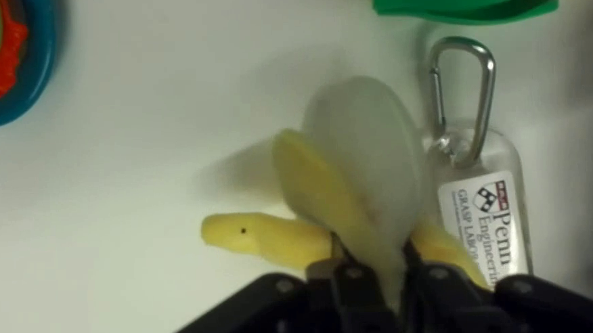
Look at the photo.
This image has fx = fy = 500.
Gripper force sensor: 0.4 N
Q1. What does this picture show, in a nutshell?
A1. It shows a black gripper at a pale object with yellow, peel-like flaps on a white surface, with a few other colourful items around it.

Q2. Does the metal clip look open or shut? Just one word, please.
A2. Shut

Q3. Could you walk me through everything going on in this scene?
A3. A pale, rounded object with yellow, peel-like flaps sits on a white surface, with black gripper parts at the bottom of the view. To its right is a clear item with a metal carabiner and a Penn Engineering label. Part of a green object shows at the top, and part of a blue round item with something orange-red in it shows at the left.

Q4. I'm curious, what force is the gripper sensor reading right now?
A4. The gripper force sensor reads 0.4 N.

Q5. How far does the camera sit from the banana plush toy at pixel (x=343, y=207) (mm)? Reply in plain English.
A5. The banana plush toy at pixel (x=343, y=207) sits about 147mm away.

